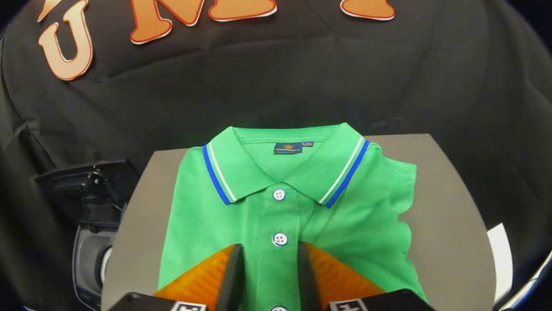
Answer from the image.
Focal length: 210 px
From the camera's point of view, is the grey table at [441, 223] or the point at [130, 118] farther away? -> point at [130, 118]
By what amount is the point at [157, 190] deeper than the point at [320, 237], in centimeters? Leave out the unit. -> 7.6
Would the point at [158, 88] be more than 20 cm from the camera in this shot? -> yes
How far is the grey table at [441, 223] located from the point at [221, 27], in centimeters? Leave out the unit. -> 59.9
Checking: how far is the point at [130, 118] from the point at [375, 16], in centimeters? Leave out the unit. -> 85.1
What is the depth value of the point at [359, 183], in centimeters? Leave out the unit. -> 16.5
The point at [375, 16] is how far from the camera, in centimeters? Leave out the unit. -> 40.3
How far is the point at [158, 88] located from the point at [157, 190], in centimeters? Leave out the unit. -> 46.4
